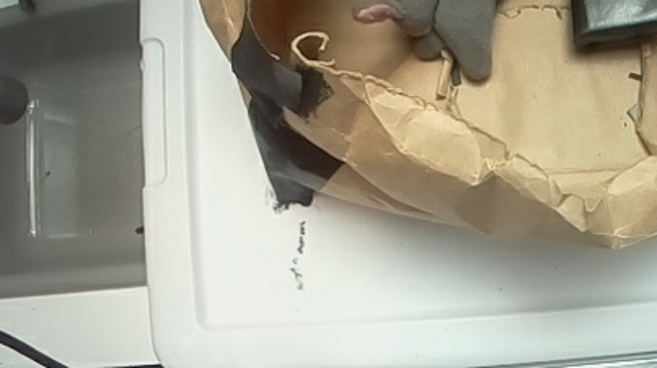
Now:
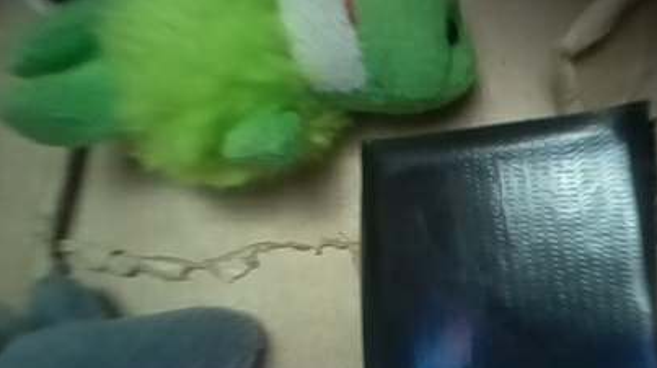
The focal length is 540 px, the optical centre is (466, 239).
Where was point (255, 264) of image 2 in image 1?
[519, 12]
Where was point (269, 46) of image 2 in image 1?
out of view
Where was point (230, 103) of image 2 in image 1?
out of view
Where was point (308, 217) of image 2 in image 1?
out of view
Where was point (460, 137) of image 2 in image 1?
out of view
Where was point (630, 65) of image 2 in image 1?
out of view
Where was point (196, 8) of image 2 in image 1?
out of view
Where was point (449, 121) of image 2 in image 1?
out of view
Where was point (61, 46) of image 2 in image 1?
out of view
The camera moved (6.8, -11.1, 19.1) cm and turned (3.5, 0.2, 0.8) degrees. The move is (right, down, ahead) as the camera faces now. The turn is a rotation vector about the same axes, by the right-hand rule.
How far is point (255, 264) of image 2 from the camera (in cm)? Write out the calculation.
Same point in image 1: (519, 12)
Lens distortion: small
Corrected for the turn = (519, 12) rotated by (-3.5, -0.2, -0.8) degrees = (513, 49)
Disparity in x = 513 - 255 = 258 px
Pixels from centre = 513 - 466 = 47 px
Depth = (focal length · move right - pixels from centre · move ahead) / disparity = (540 · 6.8 - 47 · 19.1) / 258 = (3672 - 897.7) / 258 = 2774.3 / 258 = 10.8 cm
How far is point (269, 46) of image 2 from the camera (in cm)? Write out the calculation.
Same point in image 1: out of view, so can't triangulate
Depth ≈ 8.2 cm
